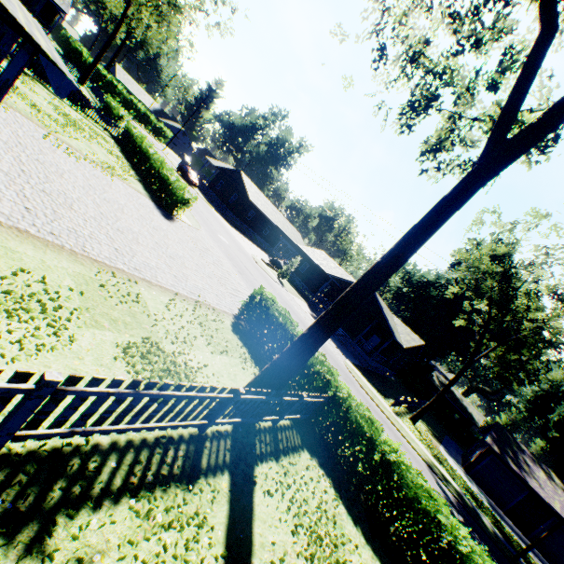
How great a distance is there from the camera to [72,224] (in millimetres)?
9019

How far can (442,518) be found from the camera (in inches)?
309

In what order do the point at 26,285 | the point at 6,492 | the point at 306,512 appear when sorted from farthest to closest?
the point at 306,512 → the point at 26,285 → the point at 6,492

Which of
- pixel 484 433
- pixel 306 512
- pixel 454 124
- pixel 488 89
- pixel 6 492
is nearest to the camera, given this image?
pixel 6 492

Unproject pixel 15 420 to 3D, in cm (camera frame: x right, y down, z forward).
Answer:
(-298, 156, 331)

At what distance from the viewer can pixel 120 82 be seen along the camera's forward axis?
66189 mm

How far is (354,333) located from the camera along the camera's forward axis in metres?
37.8

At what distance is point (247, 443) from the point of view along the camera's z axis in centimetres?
690

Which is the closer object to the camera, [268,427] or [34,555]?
[34,555]

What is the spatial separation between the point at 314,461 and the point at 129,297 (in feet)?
23.4

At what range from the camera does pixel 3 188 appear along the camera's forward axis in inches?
307

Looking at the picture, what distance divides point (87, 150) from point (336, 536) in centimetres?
2030

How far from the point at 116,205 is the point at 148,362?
9.43m

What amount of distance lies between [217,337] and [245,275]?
480 inches

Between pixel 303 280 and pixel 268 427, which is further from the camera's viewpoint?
pixel 303 280

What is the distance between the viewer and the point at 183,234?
18.0m

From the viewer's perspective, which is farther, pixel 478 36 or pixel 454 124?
pixel 454 124

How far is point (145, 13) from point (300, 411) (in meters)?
53.7

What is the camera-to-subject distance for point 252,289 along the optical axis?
20.4 meters

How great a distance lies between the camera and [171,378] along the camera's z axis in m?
6.81

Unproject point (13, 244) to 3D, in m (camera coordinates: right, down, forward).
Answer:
(-5.78, -0.79, 6.45)

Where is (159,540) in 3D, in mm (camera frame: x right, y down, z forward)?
(-1670, 3536, 4015)

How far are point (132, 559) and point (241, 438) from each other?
3.60 metres
